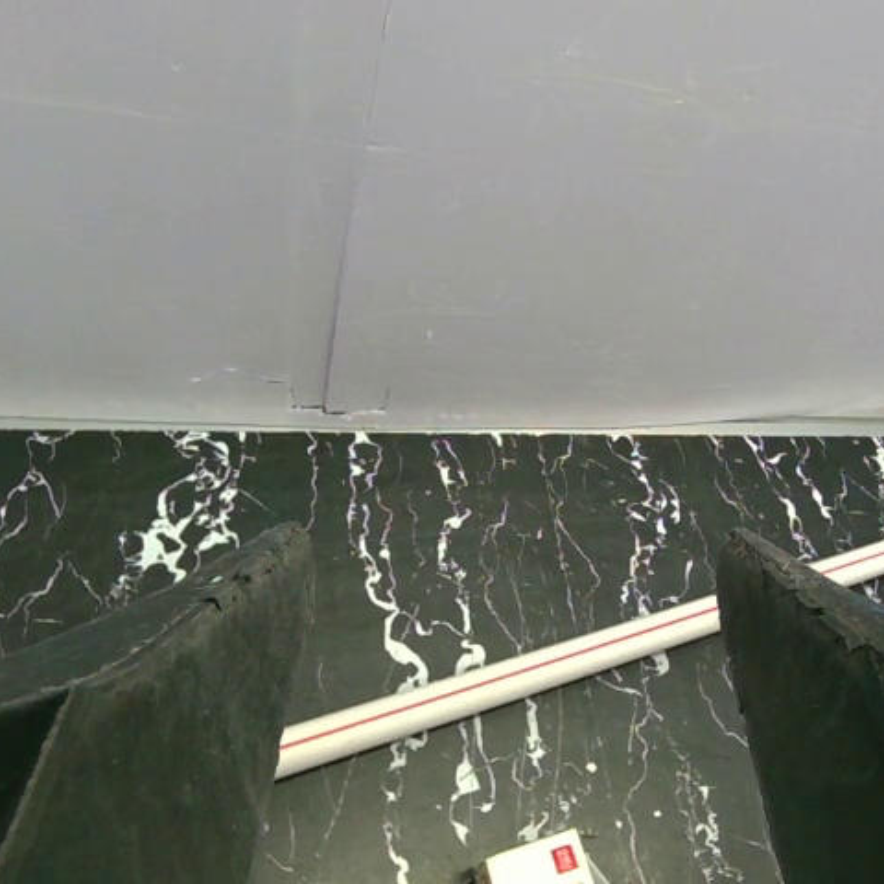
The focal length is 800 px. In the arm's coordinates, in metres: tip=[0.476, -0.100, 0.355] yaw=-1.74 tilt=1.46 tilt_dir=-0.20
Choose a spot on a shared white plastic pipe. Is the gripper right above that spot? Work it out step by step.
Shared white plastic pipe: at (358, 728)
Where the gripper would land: (345, 825)
Offset right in the image ~ 0.000 m
Offset up in the image ~ 0.049 m
Image right, in the arm's axes = (cos(yaw), sin(yaw)) = (cos(-1.74), sin(-1.74)) = (-0.168, -0.986)
Image up, in the arm's axes = (-sin(yaw), cos(yaw)) = (0.986, -0.168)
Move = offset right * image right + offset up * image up = 0.000 * (-0.168, -0.986) + 0.049 * (0.986, -0.168) = (0.048, -0.008) m
Target = tip + move = (0.476, -0.100) + (0.048, -0.008) = (0.524, -0.108) m
Distance to move = sqrt(0.048**2 + (-0.008)**2) = 0.049 m
Lined up (within 0.02 m)? 0.049 >= 0.02, so no
